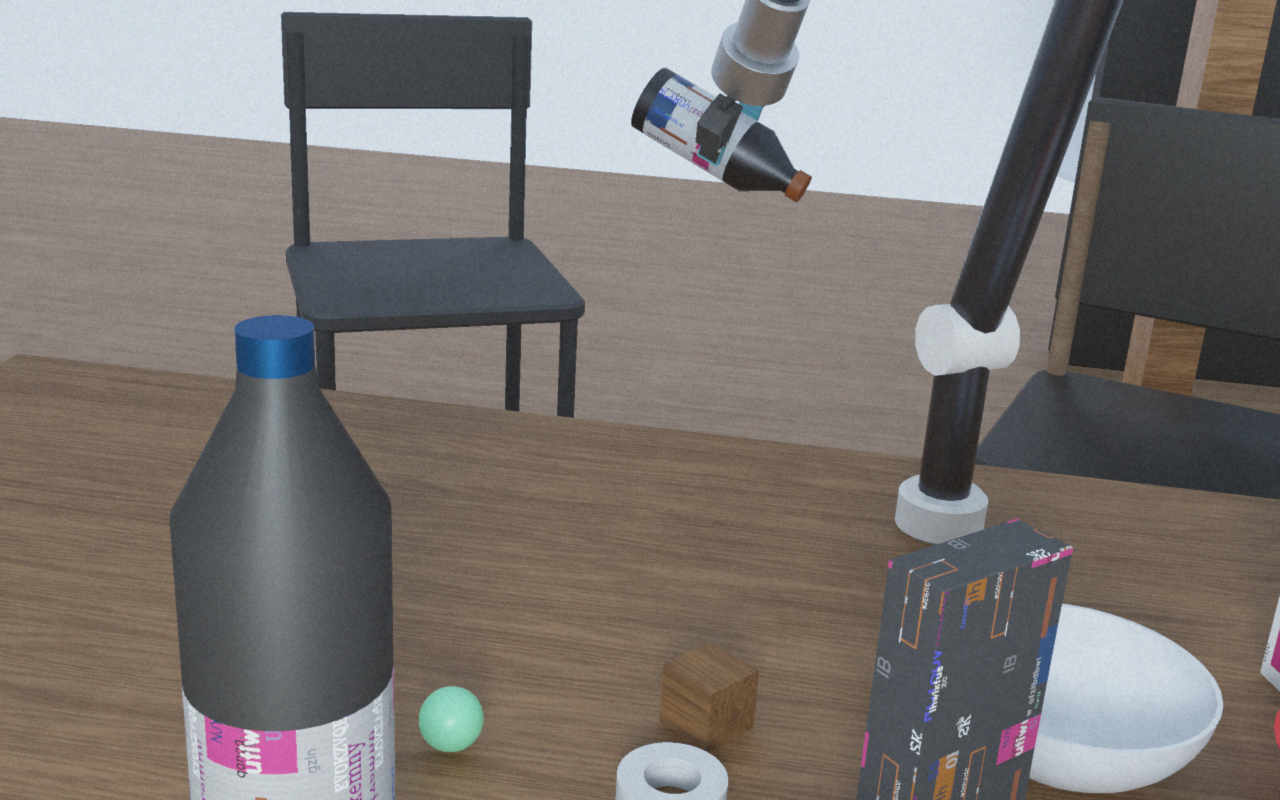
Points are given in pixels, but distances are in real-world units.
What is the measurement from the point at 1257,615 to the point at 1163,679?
20.3 cm

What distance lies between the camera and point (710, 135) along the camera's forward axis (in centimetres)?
129.3

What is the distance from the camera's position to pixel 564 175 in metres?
5.148

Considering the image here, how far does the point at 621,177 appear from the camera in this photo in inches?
203.56

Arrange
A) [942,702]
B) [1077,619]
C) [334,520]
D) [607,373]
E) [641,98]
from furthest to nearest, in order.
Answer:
[607,373], [641,98], [1077,619], [942,702], [334,520]

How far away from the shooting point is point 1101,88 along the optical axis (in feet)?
10.458

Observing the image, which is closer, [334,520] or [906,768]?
[334,520]

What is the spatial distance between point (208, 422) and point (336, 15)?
1.240 m

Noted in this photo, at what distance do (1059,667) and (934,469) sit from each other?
0.227m

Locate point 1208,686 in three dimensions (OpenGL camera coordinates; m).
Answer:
(0.335, -0.169, -0.810)

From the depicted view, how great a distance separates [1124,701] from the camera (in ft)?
2.818

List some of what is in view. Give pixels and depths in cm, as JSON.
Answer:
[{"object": "block", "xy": [708, 696], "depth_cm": 80.0}]

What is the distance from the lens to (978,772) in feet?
2.336

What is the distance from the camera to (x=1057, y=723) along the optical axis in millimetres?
854

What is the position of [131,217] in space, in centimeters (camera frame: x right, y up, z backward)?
(-157.1, 56.4, -425.1)

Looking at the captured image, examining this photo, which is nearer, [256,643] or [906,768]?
[256,643]

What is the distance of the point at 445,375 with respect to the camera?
3128 millimetres

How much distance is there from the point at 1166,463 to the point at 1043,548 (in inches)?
43.23
